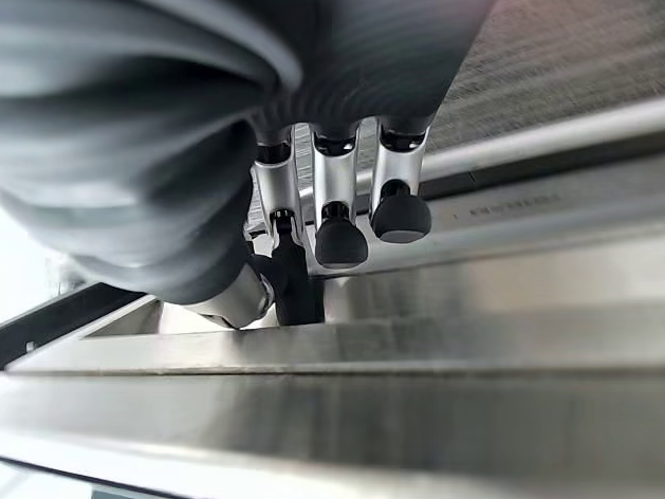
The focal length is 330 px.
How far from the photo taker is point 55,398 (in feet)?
0.435

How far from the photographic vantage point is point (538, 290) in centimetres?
17.3

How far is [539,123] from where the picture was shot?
0.669ft

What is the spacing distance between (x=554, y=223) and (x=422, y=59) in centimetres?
15.1

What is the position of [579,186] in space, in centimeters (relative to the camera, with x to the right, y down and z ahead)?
(14.1, -3.6, 20.1)

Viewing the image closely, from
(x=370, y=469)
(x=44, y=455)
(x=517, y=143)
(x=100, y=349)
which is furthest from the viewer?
(x=517, y=143)

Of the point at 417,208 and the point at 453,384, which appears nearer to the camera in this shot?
the point at 453,384

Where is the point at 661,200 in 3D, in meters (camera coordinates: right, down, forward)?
(0.163, -0.024, 0.173)

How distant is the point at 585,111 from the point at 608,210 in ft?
0.175

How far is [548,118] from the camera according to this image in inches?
7.87

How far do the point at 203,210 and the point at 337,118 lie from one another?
46 millimetres

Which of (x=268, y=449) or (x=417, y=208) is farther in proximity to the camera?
(x=417, y=208)

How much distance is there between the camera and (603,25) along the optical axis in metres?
0.187

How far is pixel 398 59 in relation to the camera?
0.277 feet

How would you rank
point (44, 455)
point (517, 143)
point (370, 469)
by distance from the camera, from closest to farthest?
point (370, 469) → point (44, 455) → point (517, 143)

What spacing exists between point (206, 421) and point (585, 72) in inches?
9.85

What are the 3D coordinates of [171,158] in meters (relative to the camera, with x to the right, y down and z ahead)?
(-0.030, -0.017, 0.062)

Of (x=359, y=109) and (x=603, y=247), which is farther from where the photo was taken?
(x=603, y=247)

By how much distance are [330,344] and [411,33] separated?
3.14 inches

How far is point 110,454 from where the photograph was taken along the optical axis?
0.348 ft

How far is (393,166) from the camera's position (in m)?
0.141

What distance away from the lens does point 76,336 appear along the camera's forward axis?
0.170 meters

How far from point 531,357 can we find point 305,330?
6.8 centimetres
